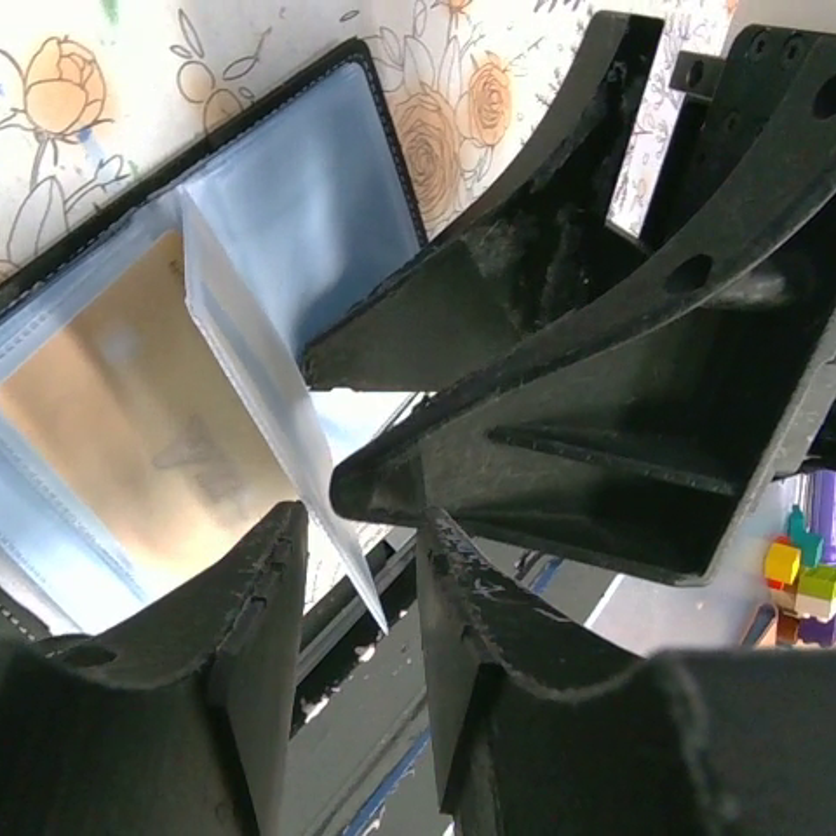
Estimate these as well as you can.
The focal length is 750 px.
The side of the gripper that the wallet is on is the left.
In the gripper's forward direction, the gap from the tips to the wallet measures 0.019 metres.
